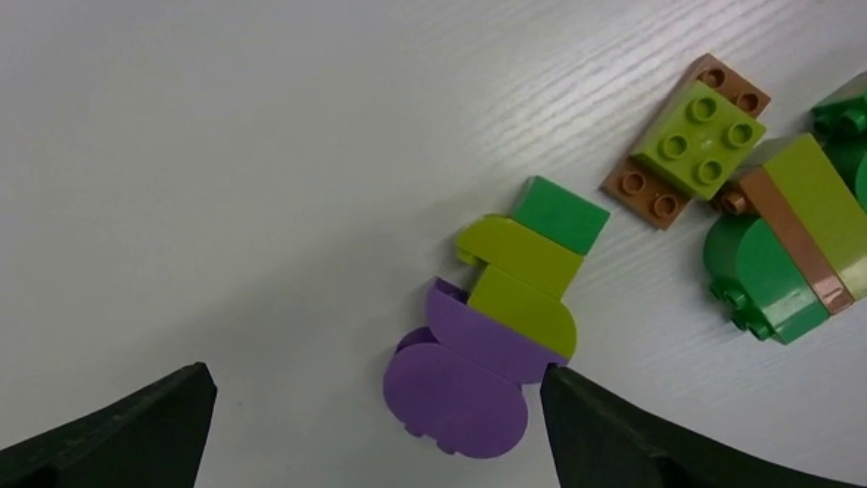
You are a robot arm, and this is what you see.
Someone directly behind the camera, looking where it looks, wants to face the lime-green lego at pixel (701,137). Should they turn right or left?
Answer:
right
Does the left side of the frame lie nearer to the lime-green lego at pixel (701,137) than the right side does?
Answer:
no
